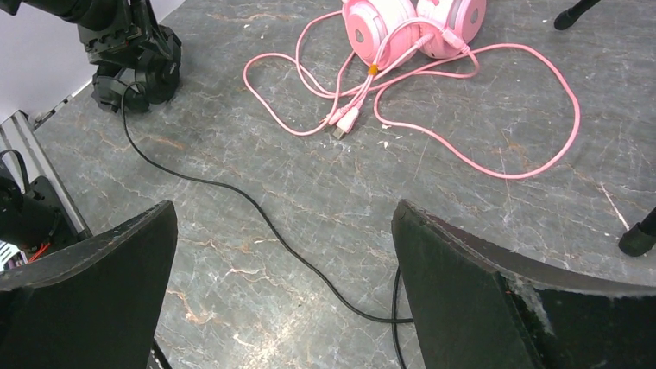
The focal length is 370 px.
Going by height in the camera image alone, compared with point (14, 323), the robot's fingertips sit higher.
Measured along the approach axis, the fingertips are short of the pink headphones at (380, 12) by 304 millimetres.
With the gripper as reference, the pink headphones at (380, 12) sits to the right.
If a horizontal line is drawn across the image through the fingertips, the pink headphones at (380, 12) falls above it.
